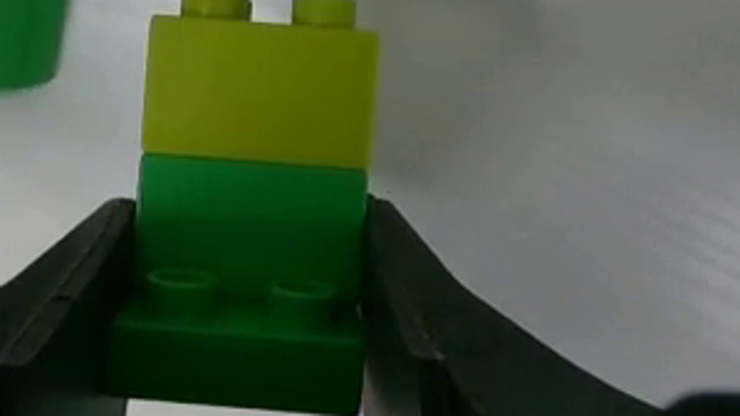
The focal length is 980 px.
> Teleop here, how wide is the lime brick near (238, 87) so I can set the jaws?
My estimate is 1.8 cm.
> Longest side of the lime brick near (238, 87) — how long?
It measures roughly 3.0 cm.
